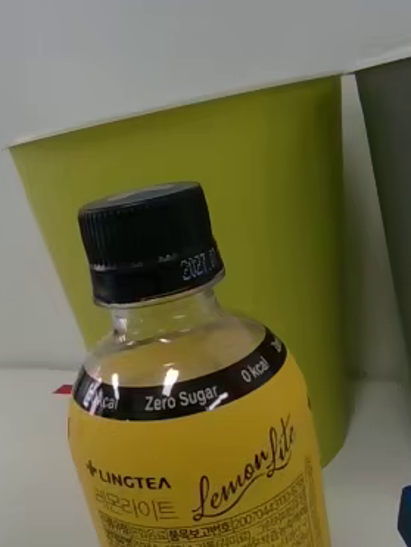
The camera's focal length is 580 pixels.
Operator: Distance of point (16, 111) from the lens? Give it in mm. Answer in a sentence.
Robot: Seen from the camera, point (16, 111) lies at a depth of 516 mm.
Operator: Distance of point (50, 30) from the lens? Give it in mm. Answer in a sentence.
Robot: Seen from the camera, point (50, 30) lies at a depth of 475 mm.
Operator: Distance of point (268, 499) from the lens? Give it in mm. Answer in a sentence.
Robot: Seen from the camera, point (268, 499) lies at a depth of 126 mm.
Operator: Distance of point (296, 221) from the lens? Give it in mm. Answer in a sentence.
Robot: Seen from the camera, point (296, 221) lies at a depth of 298 mm.
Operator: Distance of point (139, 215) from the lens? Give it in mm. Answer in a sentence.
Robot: Seen from the camera, point (139, 215) lies at a depth of 122 mm.
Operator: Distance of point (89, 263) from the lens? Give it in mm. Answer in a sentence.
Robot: Seen from the camera, point (89, 263) lies at a depth of 132 mm.
